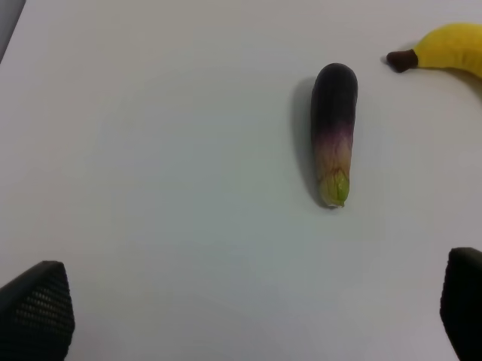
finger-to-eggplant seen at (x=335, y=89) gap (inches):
13.6
